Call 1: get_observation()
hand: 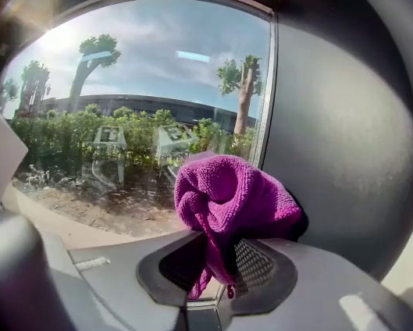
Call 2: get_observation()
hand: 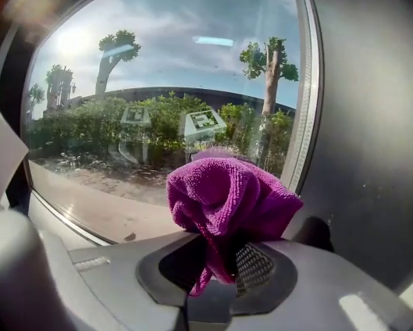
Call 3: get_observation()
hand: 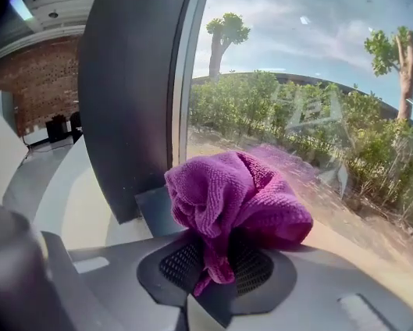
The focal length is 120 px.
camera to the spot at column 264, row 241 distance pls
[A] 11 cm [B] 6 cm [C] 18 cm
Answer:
B
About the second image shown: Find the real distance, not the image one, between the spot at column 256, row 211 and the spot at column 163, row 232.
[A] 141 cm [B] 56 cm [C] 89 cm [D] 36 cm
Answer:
D
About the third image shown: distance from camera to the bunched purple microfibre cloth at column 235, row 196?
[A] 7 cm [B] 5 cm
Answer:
A
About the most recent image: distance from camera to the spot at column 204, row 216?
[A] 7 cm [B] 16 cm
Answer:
A
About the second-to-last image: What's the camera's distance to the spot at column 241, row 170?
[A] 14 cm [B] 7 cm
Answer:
B
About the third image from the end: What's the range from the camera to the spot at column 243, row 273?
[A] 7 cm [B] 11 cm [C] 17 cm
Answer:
A
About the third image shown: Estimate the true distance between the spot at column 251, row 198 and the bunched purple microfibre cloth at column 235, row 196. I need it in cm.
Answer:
1 cm
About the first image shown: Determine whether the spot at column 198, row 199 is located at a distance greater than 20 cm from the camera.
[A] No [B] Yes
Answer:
A
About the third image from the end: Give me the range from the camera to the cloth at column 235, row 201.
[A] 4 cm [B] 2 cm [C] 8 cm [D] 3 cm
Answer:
C
